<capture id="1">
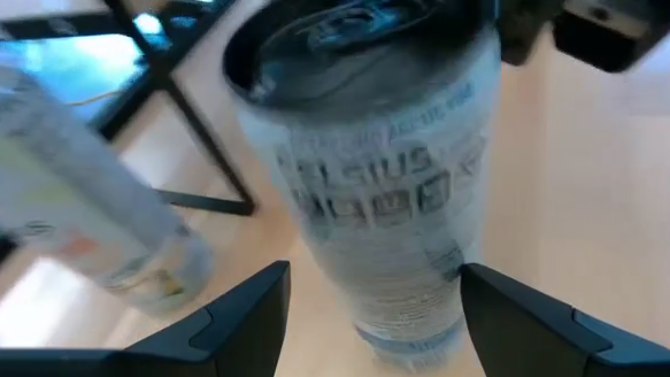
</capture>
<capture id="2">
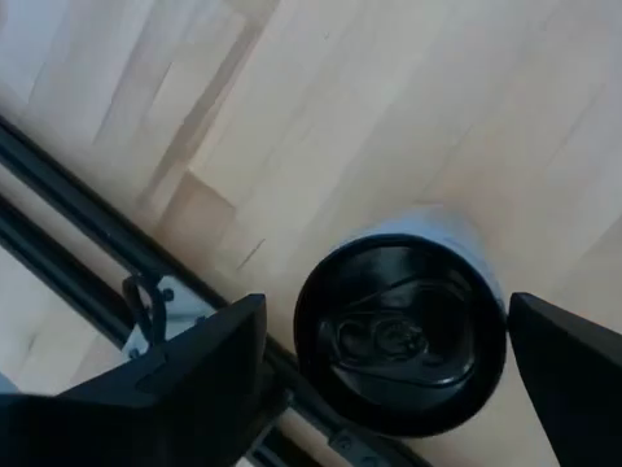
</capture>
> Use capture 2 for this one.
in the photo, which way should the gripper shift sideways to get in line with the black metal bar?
Left
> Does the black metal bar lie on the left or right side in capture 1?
Left
